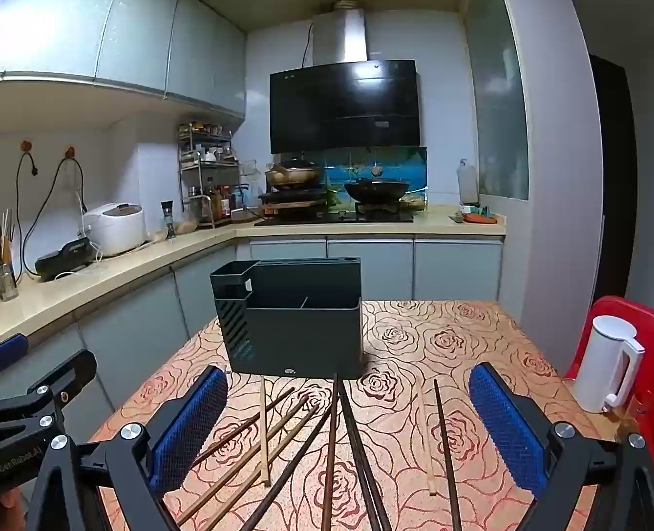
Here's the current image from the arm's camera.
The dark grey utensil holder near (297,336) appears at a camera distance of 406 millimetres.
The point at (417,431) appears at a camera distance of 298 millimetres.
The rose-patterned table near (473,355) appears at a camera distance of 435 millimetres.
